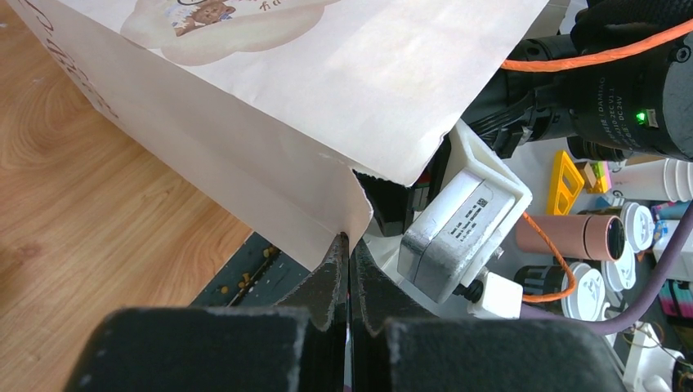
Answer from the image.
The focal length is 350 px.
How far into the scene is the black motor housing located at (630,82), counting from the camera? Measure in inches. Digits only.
5.0
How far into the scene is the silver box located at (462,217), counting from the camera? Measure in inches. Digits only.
5.1
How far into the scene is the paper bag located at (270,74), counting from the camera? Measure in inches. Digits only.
4.6
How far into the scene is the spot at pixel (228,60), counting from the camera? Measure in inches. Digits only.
4.8
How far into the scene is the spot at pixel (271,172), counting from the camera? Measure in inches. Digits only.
5.5
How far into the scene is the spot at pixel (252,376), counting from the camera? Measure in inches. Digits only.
1.2
